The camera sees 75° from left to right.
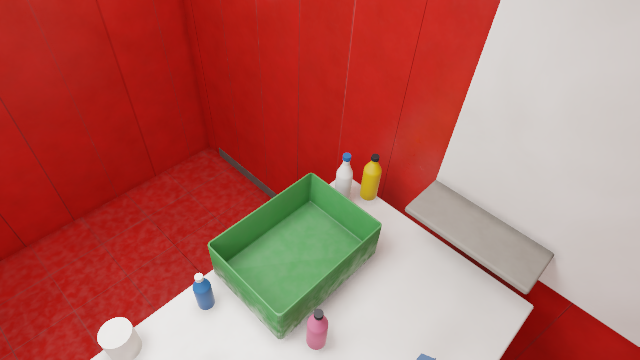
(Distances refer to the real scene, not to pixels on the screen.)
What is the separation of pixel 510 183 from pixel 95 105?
225.8 cm

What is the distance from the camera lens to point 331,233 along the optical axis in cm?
171.8

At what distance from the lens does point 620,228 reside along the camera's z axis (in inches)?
49.44

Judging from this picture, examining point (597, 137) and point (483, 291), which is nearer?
point (597, 137)

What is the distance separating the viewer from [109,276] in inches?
98.56

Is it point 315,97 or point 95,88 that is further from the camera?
point 95,88

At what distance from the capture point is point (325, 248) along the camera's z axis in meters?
1.666

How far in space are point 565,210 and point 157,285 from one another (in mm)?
2152

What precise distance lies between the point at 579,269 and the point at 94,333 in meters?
2.327

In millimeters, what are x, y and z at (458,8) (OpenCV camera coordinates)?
(437, -541, 1319)

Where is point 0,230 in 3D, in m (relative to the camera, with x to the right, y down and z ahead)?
(-1.860, 0.294, 2.435)

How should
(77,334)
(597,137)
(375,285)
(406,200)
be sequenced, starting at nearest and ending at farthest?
(597,137)
(375,285)
(406,200)
(77,334)

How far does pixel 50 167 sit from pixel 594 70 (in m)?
2.677

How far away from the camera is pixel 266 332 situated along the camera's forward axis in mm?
1427

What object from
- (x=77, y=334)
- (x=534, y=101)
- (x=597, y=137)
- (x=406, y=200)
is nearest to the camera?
(x=597, y=137)

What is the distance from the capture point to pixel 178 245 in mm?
2678

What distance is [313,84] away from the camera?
2019 millimetres

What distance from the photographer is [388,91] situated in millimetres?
1702

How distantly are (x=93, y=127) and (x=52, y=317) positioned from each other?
1.101 meters

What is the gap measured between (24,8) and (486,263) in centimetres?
228.0

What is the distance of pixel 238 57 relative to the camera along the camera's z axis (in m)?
2.372

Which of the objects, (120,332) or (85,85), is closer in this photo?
(120,332)

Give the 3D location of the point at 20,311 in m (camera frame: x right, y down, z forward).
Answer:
(-1.668, 0.732, 2.329)
